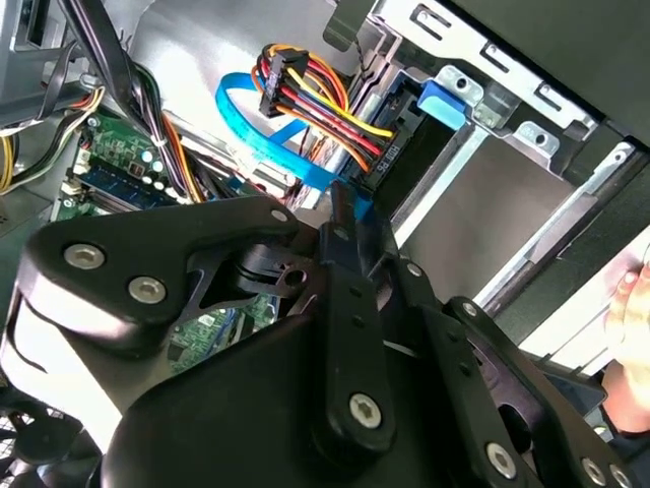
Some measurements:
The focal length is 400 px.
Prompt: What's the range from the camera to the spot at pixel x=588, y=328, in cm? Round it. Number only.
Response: 38

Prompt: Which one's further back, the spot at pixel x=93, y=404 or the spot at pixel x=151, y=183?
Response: spot at pixel x=151, y=183

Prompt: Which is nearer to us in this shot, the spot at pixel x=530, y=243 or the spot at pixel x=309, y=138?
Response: spot at pixel x=530, y=243

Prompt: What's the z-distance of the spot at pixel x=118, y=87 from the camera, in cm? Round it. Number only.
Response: 19

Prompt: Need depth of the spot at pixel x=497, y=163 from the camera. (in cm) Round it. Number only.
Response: 24

